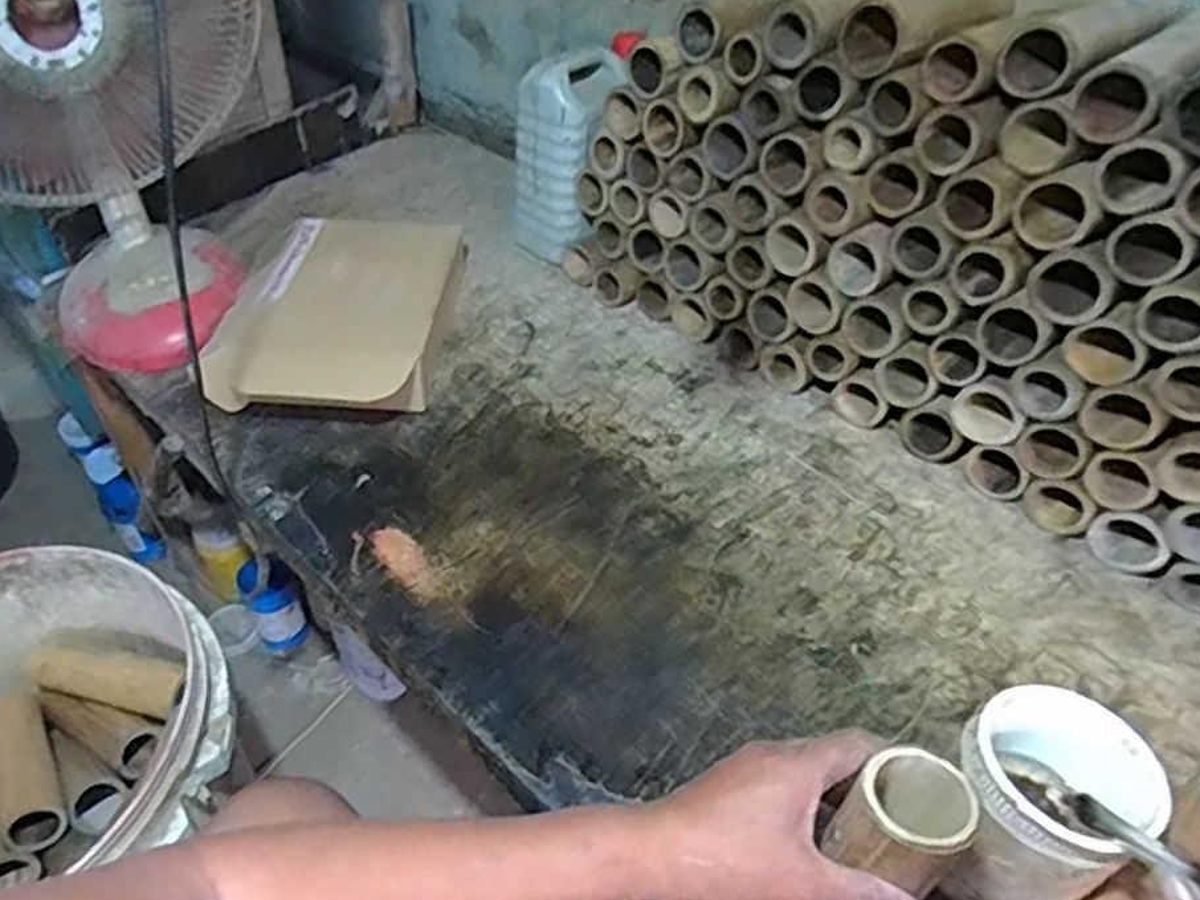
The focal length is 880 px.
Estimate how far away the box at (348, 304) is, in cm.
96.9
